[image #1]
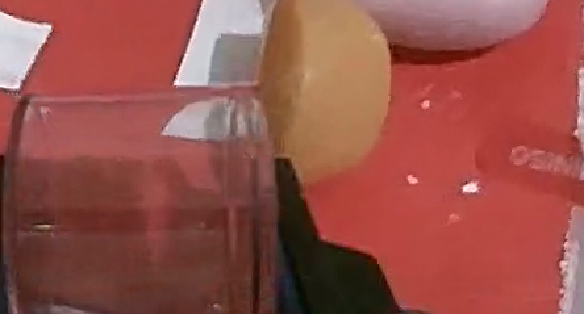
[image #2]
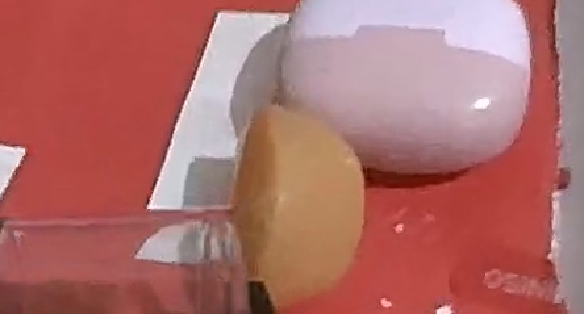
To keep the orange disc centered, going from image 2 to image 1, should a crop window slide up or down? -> Up.
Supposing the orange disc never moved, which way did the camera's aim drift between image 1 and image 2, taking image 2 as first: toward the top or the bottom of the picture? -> The bottom.
